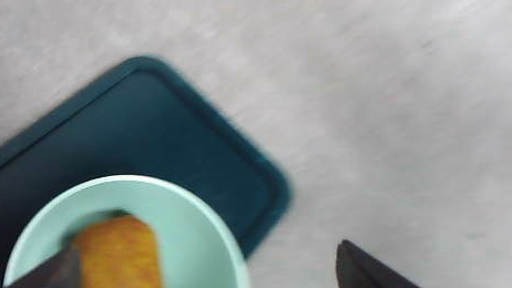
Would you be wrong to say the yellowish fruit is in neither the centre nor the left of the picture? -> Yes.
What sign is the yellowish fruit's horizontal offset from centre if rightward counts as positive, negative or positive? -> Negative.
